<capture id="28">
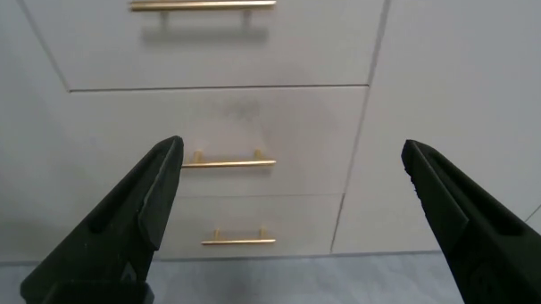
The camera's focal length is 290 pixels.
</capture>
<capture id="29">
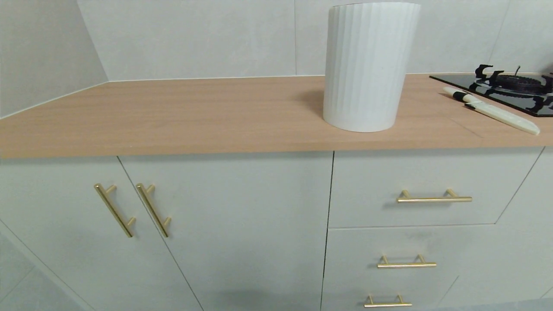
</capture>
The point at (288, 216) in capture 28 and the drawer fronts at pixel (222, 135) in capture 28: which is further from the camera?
the point at (288, 216) in capture 28
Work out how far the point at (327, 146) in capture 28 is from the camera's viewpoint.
19 inches
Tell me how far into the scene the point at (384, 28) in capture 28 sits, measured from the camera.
14 inches
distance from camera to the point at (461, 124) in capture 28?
18 inches
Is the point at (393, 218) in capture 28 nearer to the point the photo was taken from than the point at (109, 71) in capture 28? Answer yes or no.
no
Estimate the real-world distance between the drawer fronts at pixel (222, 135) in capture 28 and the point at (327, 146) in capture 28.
7 inches
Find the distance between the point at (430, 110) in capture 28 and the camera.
18 inches
